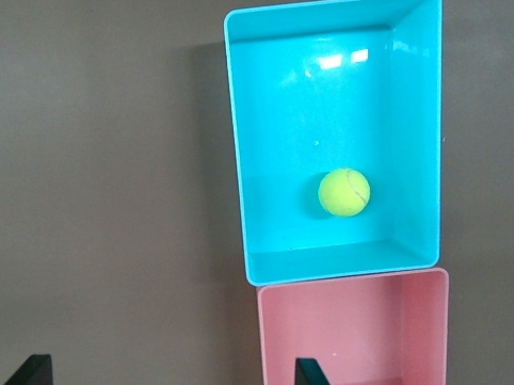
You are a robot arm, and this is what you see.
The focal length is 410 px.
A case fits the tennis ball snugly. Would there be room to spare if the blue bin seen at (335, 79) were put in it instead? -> no
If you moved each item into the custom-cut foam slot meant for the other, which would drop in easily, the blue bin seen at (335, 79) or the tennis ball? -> the tennis ball
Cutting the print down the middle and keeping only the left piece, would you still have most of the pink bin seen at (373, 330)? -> no
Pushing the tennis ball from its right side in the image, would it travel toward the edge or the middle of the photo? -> the middle
